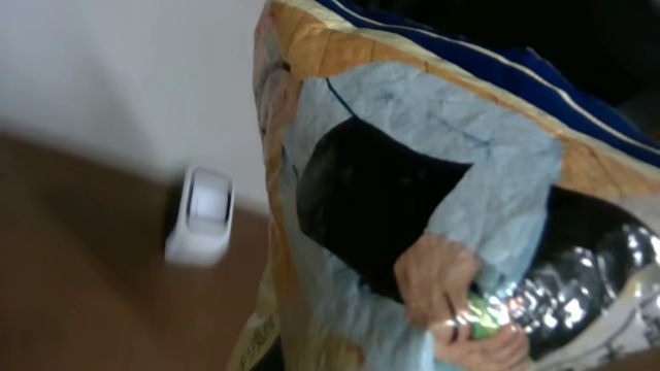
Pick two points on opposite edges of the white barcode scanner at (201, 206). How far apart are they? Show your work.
Physical size ≈ 15.7 cm
Edges: (194, 264), (207, 169)
Size in pixels = √((207 - 194)² + (264 - 169)²) = 96 px
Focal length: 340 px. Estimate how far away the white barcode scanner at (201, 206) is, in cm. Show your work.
Depth = focal length · physical size / size in pixels = 340 · 15.7 / 96 = 55.6 cm
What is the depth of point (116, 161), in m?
0.536
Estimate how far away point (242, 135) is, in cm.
55.4
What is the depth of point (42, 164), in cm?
45.6
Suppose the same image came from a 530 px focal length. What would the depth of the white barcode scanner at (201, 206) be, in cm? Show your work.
Depth = focal length · physical size / size in pixels = 530 · 15.7 / 96 = 86.7 cm
